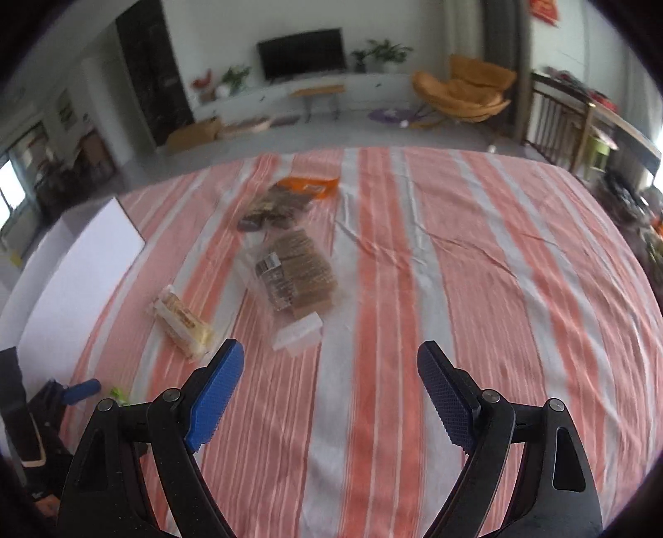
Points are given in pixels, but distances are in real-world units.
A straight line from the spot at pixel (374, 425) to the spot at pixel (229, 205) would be 0.346 meters long.
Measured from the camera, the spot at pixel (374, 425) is 0.155 meters away.
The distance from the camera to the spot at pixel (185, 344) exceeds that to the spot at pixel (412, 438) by 0.058 meters.
